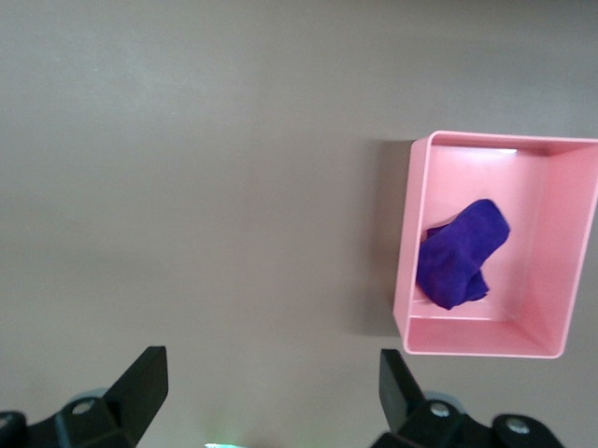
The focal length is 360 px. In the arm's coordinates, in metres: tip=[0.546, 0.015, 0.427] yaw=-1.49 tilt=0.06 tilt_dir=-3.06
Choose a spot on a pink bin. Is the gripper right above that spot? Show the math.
Pink bin: pixel (411, 233)
Spot straight below the gripper: (291, 214)
Gap right in the image ≈ 0.177 m
Gap up in the image ≈ -0.021 m
Image right, in the arm's axes = (cos(yaw), sin(yaw)) = (cos(-1.49), sin(-1.49)) = (0.081, -0.997)
Image up, in the arm's axes = (-sin(yaw), cos(yaw)) = (0.997, 0.081)
Move = gap right × image right + gap up × image up = 0.177 × (0.081, -0.997) + (-0.021) × (0.997, 0.081) = (-0.007, -0.178) m
Target = tip + move = (0.546, 0.015) + (-0.007, -0.178) = (0.539, -0.163) m
Distance to move = √((-0.007)² + (-0.178)²) = 0.178 m
Lined up (within 0.02 m)? 0.178 ≥ 0.02, so no
